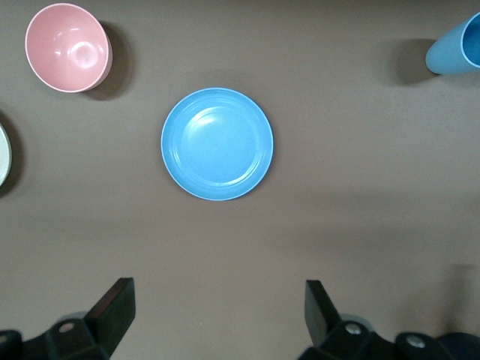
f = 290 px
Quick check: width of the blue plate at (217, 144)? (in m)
0.201
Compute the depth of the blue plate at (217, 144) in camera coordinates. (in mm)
529
